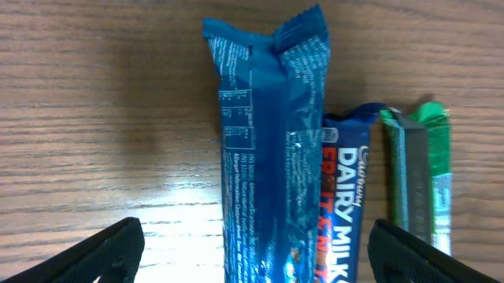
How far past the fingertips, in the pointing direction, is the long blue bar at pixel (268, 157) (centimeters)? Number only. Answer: 1.6
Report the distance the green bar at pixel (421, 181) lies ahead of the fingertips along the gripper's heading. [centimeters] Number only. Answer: 4.3
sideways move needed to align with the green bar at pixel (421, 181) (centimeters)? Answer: 9.2 right
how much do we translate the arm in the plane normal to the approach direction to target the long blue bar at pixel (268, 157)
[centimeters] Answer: 0.6 right, 2.3 up
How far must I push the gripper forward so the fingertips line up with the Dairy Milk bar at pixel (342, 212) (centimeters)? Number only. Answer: 3.1
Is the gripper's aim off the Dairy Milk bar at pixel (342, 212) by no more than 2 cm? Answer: No
